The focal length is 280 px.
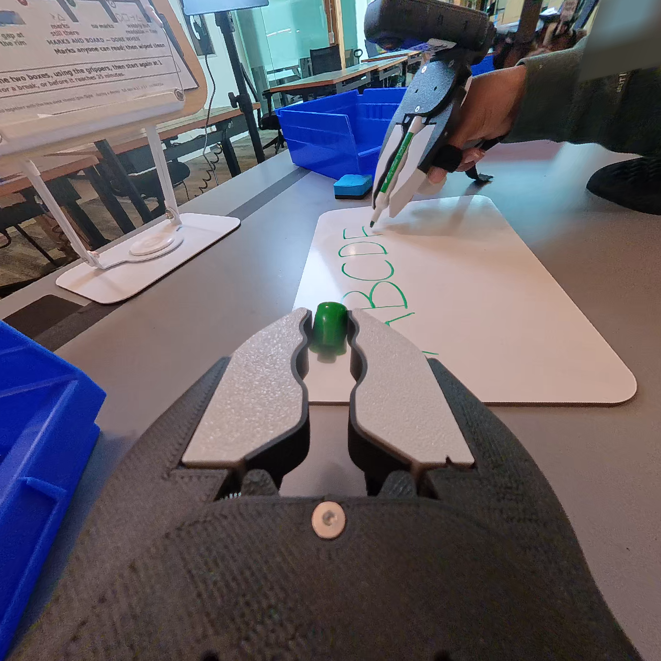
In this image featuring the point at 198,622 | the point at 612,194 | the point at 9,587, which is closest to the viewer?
the point at 198,622

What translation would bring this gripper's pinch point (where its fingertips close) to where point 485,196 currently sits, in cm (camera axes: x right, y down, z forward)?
(21.0, -17.3, 23.1)

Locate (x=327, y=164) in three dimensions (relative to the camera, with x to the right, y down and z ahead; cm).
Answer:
(-0.5, -31.0, 51.6)

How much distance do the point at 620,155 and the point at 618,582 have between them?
0.558 meters

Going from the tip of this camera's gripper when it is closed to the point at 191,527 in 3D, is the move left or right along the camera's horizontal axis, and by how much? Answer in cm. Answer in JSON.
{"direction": "left", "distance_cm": 2.4}

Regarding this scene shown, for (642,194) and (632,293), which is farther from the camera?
(642,194)

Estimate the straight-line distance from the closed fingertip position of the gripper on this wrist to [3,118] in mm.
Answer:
334

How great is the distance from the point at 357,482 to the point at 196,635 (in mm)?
124

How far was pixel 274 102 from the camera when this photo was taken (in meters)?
3.977

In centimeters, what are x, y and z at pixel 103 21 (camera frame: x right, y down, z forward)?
(-23.4, -31.8, 28.6)

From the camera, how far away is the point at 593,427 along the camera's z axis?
0.153m

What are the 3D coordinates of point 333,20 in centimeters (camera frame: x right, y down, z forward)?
(4.4, -461.5, 412.8)

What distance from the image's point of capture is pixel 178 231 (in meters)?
0.438

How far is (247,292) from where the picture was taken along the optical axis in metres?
0.297

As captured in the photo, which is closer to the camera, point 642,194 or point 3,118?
point 3,118

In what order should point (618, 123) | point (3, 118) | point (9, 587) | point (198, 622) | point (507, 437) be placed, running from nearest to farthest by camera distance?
point (198, 622)
point (507, 437)
point (9, 587)
point (3, 118)
point (618, 123)

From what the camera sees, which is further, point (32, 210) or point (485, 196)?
point (32, 210)

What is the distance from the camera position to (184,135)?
2071mm

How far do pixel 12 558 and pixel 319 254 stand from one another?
309 millimetres

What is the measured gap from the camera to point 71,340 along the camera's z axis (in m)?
0.281

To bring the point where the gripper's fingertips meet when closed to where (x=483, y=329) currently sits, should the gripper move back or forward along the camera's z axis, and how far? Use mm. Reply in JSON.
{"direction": "forward", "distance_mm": 67}

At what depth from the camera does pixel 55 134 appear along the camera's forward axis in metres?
0.253

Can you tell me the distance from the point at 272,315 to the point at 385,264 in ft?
0.427

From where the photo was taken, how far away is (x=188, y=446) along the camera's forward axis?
0.217 ft

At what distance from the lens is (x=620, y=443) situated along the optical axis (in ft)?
0.476

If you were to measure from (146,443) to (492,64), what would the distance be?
1.107 m

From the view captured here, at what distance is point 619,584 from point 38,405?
306mm
